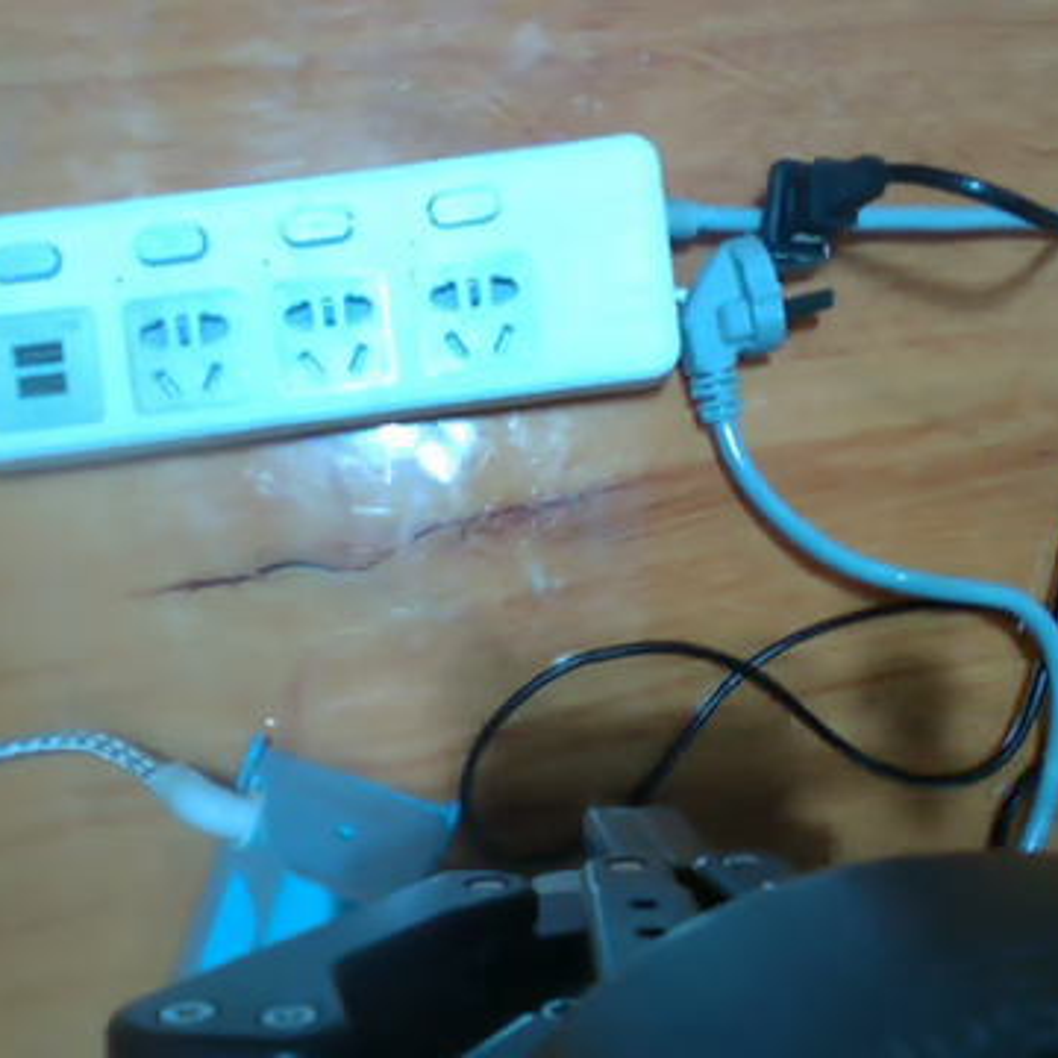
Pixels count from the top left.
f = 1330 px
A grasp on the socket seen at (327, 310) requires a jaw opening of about 3.2 cm.
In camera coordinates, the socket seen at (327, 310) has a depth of 37.9 cm.
